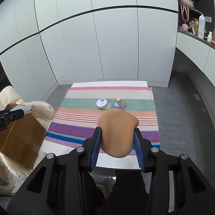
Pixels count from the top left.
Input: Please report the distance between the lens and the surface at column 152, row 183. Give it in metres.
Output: 0.04 meters
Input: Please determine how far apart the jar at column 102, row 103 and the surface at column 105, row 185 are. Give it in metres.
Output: 0.64 meters
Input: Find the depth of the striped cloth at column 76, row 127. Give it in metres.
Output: 0.48 meters
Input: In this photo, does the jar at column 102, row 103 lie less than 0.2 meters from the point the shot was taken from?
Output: No
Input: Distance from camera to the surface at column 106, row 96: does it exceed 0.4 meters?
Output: Yes
